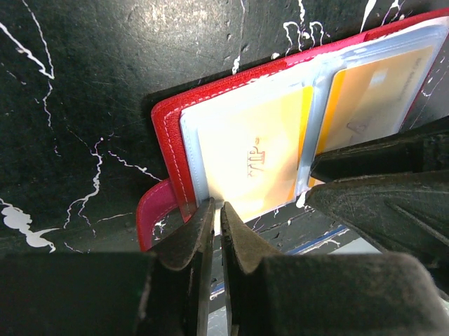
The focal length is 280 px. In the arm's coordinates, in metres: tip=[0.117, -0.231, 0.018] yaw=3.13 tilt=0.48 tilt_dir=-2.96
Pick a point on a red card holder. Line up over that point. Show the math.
Red card holder: pixel (175, 192)
Spot straight below the gripper: (211, 196)
Gap right in the image ≈ -0.020 m
Gap up in the image ≈ 0.021 m
Image right, in the arm's axes = (cos(yaw), sin(yaw)) = (cos(3.13), sin(3.13)) = (-1.000, 0.012)
Image up, in the arm's axes = (-sin(yaw), cos(yaw)) = (-0.012, -1.000)
Move = gap right * image right + gap up * image up = -0.020 * (-1.000, 0.012) + 0.021 * (-0.012, -1.000) = (0.020, -0.021) m
Target = tip + move = (0.117, -0.231) + (0.020, -0.021) = (0.137, -0.252) m
Length of the move = sqrt(0.020^2 + (-0.021)^2) = 0.029 m
Lined up already (within 0.02 m)? 0.029 >= 0.02, so no
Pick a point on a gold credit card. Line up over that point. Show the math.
Gold credit card: pixel (251, 145)
Spot straight below the gripper: (211, 196)
Gap right in the image ≈ 0.018 m
Gap up in the image ≈ 0.037 m
Image right, in the arm's axes = (cos(yaw), sin(yaw)) = (cos(3.13), sin(3.13)) = (-1.000, 0.012)
Image up, in the arm's axes = (-sin(yaw), cos(yaw)) = (-0.012, -1.000)
Move = gap right * image right + gap up * image up = 0.018 * (-1.000, 0.012) + 0.037 * (-0.012, -1.000) = (-0.018, -0.037) m
Target = tip + move = (0.117, -0.231) + (-0.018, -0.037) = (0.099, -0.268) m
Length of the move = sqrt((-0.018)^2 + (-0.037)^2) = 0.041 m
Lined up already (within 0.02 m)? 0.041 >= 0.02, so no
